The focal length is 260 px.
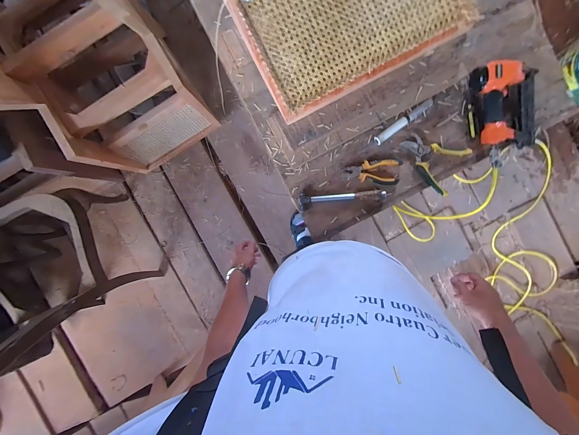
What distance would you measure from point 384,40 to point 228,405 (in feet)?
2.40

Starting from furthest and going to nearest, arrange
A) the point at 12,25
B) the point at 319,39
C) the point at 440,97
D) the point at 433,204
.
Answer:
1. the point at 433,204
2. the point at 12,25
3. the point at 440,97
4. the point at 319,39

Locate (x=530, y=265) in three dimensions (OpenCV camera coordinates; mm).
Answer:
(1365, 273, 1475)

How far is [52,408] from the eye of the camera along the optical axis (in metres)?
1.22

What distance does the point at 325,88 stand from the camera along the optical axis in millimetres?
612

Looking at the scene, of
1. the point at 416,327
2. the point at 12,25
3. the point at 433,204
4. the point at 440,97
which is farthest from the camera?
the point at 433,204

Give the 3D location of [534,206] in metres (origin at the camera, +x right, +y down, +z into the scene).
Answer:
(1.372, -0.059, 1.456)

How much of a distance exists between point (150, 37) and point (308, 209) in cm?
78.9

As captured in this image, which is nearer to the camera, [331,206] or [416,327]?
[416,327]

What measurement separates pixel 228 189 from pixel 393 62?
1.02 metres

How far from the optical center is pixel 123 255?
1.35 meters

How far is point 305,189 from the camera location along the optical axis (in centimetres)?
73.4

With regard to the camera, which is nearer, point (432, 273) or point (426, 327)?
point (426, 327)

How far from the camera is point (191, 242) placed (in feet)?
4.57

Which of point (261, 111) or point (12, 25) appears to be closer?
point (261, 111)

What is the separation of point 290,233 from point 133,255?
0.82m

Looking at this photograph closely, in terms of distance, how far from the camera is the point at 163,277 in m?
1.36

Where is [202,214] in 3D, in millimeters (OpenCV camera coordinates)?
(-466, -15, 1400)

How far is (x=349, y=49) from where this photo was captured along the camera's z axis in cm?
60.3

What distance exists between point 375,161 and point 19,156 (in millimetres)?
1182

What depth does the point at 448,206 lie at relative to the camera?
4.856 feet

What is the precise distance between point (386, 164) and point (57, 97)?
3.978 feet

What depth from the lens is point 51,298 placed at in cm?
130.0
